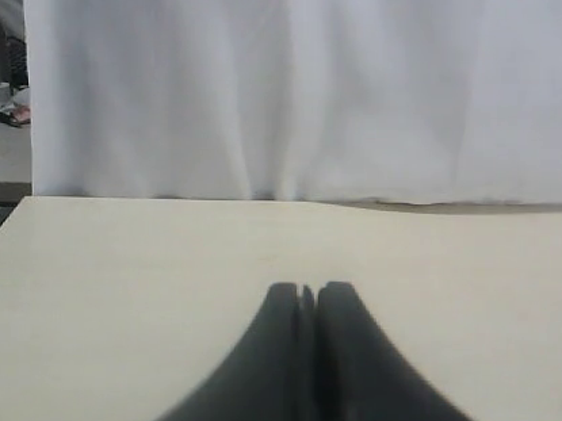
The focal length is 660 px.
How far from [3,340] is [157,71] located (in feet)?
0.883

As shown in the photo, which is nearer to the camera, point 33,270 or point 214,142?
point 33,270

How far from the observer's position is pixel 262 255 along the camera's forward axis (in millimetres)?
591

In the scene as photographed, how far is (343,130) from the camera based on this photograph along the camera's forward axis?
0.653 meters

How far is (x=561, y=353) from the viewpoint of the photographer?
0.476 metres

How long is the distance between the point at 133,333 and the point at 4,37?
0.554 meters

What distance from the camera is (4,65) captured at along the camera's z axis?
2.862 ft

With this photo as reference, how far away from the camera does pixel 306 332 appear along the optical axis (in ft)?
0.321

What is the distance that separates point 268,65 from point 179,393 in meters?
0.314

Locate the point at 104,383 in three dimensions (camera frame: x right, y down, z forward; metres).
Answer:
(-0.111, 0.109, 0.437)

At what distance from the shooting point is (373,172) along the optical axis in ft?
2.209

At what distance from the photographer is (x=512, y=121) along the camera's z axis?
25.79 inches

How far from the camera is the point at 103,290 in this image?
0.533 metres

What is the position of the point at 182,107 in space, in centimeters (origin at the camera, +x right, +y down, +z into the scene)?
(-9.3, -9.7, 63.2)

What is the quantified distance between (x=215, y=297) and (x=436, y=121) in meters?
0.284

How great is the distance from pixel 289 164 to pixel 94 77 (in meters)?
0.199

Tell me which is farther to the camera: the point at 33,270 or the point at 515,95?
the point at 515,95

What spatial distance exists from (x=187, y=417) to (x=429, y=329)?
44.9cm

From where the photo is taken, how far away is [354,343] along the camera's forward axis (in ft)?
0.303

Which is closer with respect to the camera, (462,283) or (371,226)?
(462,283)

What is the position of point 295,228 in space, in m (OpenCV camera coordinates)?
(0.014, 0.017, 0.639)
